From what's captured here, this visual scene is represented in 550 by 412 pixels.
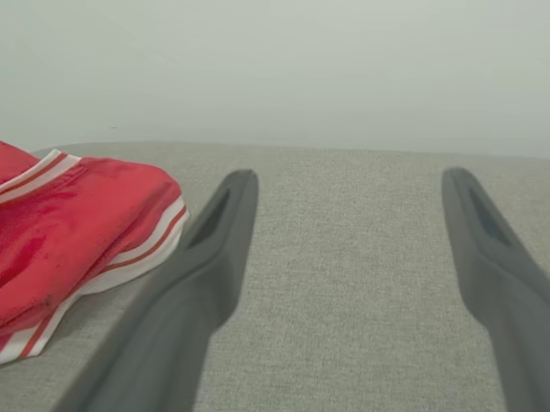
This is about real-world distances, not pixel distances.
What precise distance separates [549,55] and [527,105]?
0.070 m

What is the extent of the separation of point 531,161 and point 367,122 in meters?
0.247

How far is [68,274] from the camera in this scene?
0.288m

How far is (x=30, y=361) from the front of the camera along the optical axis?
0.291 m

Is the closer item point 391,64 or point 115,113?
point 391,64

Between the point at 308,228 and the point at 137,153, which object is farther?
the point at 137,153

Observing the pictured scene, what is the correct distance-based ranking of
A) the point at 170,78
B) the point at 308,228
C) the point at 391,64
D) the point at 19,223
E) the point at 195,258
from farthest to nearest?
1. the point at 170,78
2. the point at 391,64
3. the point at 308,228
4. the point at 19,223
5. the point at 195,258

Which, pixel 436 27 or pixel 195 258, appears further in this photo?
pixel 436 27

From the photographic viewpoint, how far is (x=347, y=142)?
0.653m

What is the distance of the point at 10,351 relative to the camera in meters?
0.289

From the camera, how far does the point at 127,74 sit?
2.223ft

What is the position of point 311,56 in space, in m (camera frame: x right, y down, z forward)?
(0.045, -0.194, 0.594)

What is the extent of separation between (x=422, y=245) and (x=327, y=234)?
70 mm

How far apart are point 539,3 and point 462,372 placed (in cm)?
45.6

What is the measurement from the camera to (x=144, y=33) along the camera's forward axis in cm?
63.4

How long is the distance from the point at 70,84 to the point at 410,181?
0.531m

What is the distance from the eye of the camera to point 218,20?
0.597 metres

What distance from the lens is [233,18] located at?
23.28 inches

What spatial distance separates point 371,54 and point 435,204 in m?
0.278

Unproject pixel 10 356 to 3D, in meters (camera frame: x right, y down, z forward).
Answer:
(-0.141, 0.080, 0.289)

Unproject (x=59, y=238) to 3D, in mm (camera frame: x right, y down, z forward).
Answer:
(-123, 18, 300)

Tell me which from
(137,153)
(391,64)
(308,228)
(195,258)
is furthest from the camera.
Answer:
(391,64)

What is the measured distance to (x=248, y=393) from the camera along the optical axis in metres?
0.255
